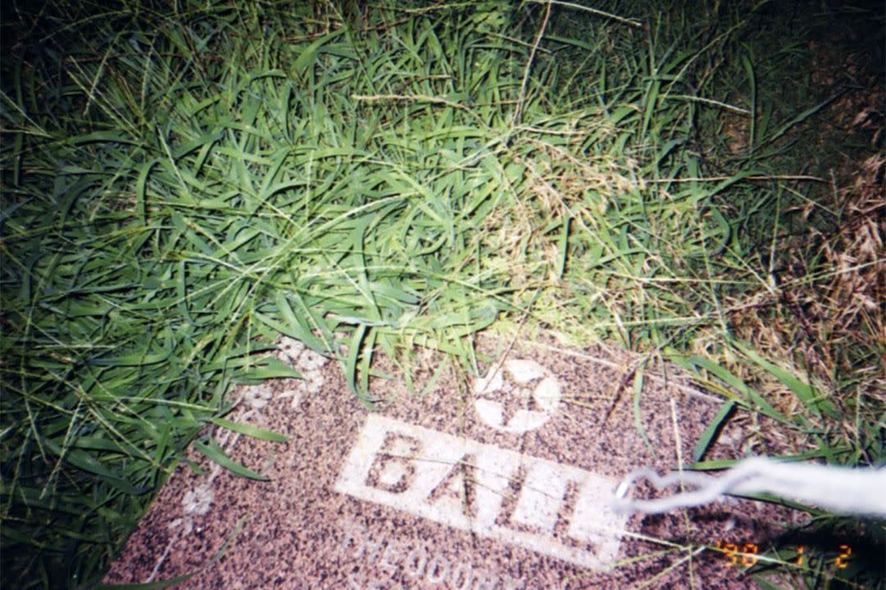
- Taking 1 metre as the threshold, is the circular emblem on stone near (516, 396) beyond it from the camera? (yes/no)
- no
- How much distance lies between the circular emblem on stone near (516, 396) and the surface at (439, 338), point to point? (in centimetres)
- 8.8 centimetres
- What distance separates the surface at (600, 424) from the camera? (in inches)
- 19.0 inches
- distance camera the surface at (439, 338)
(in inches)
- 20.8 inches
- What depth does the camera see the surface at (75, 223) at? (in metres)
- 0.574 metres
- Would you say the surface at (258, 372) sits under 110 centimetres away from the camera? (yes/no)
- yes
